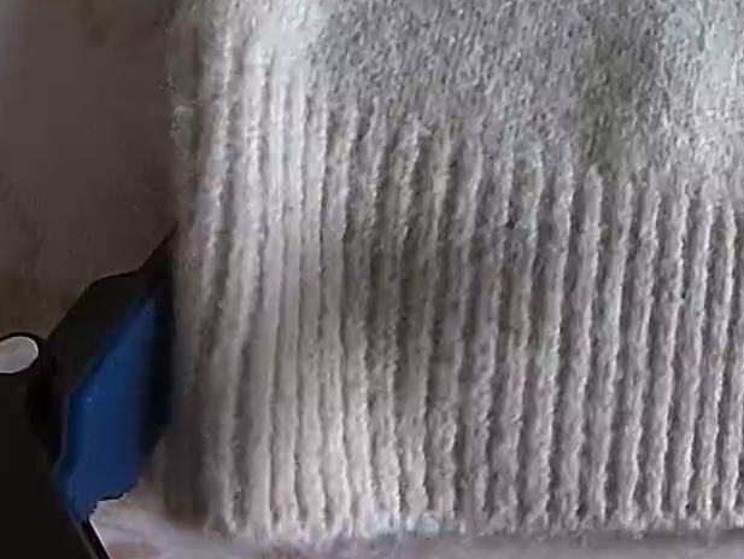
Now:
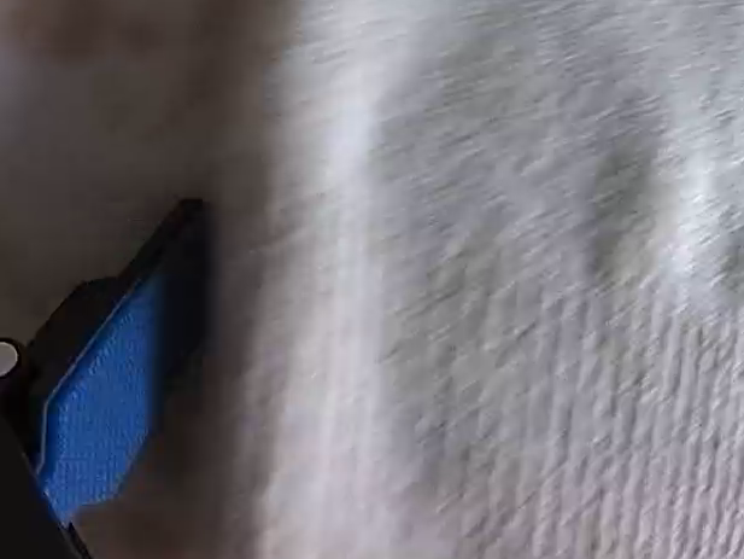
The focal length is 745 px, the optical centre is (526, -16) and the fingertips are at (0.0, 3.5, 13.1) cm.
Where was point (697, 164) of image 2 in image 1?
[721, 49]
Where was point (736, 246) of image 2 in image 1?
out of view
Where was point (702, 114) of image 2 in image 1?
out of view
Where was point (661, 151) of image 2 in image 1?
[670, 32]
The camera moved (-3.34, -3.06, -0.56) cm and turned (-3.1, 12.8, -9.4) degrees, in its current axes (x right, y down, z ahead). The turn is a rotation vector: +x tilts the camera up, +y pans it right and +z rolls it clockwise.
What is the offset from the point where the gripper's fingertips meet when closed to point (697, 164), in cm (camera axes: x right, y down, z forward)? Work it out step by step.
Match in image 1: (721, 49)
Lens distortion: small
Corrected for the turn = (721, 49) rotated by (3.1, -12.8, 9.4) degrees = (541, 24)
Disparity in x = 541 - 697 = -156 px
Pixels from centre = 541 - 526 = 15 px
Depth = (focal length · move right - pixels from centre · move ahead) / disparity = (745 · (-3.34) - 15 · (-0.56)) / (-156) = (-2488.3 - (-8.4)) / (-156) = -2479.9 / (-156) = 15.9 cm
Right of the camera ≈ 3.8 cm
Down from the camera ≈ 4.0 cm
From the fingertips = (right, down, depth) - fingertips = (3.8, 4.0, 15.9) - (0.0, 3.5, 13.1) = (3.8, 0.5, 2.8) cm
Between the fingers? no
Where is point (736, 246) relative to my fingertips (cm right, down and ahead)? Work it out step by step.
Match in image 1: out of view, so can't triangulate
Depth by eye ≈ 15.6 cm
Right of the camera ≈ 4.7 cm
Down from the camera ≈ 5.9 cm
From the fingertips = (right, down, depth) - fingertips = (4.7, 5.9, 15.6) - (0.0, 3.5, 13.1) = (4.7, 2.4, 2.5) cm
Between the fingers? no
